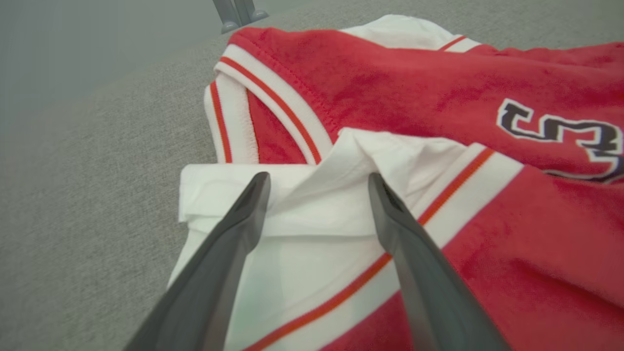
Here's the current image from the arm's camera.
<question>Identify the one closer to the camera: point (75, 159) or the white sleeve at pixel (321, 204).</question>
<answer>Going with the white sleeve at pixel (321, 204).</answer>
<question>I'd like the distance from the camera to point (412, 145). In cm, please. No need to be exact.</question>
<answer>I'd estimate 10 cm.</answer>
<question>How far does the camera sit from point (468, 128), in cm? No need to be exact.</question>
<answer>Maybe 10 cm.</answer>
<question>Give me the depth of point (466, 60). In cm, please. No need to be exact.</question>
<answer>Estimated at 11 cm.</answer>
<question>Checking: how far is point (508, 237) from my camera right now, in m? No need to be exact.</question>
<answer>Roughly 0.08 m.</answer>
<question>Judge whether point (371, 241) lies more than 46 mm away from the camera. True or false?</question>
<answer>true</answer>
